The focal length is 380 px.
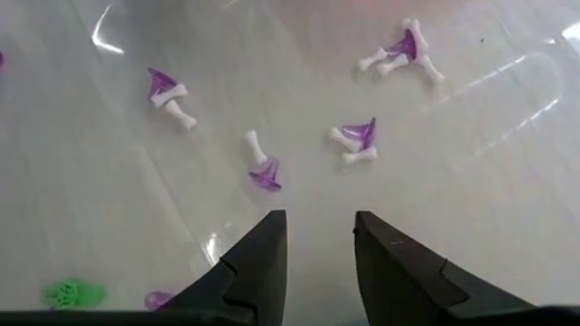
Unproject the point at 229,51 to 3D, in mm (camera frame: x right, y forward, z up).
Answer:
(-45, 286, 83)

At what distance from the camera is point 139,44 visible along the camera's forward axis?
28.6 centimetres

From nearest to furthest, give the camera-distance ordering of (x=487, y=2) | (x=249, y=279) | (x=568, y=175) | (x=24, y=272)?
1. (x=249, y=279)
2. (x=24, y=272)
3. (x=568, y=175)
4. (x=487, y=2)

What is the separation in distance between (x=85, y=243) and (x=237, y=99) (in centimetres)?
14.0

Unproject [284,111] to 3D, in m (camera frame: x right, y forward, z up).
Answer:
(-0.004, 0.276, 0.037)

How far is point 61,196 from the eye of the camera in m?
0.258

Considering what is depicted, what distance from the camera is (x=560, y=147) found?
0.899 ft

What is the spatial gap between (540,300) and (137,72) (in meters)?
0.319

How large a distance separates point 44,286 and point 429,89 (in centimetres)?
29.5

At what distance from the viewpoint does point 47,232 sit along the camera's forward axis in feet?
0.829

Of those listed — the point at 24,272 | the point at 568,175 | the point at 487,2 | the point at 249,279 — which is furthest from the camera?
the point at 487,2

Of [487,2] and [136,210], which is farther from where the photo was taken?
[487,2]

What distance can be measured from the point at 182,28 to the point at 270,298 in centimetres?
26.5

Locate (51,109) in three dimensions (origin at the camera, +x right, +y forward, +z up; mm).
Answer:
(-170, 273, 38)

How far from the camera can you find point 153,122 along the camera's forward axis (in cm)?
27.2

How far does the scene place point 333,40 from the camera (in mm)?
290

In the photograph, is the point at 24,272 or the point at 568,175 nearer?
the point at 24,272

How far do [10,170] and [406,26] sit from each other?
0.302m

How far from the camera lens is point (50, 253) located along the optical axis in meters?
0.249

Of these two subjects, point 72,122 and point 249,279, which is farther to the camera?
point 72,122

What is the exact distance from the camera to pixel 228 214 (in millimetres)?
258

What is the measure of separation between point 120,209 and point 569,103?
0.331 m

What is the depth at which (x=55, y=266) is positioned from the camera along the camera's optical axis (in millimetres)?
248
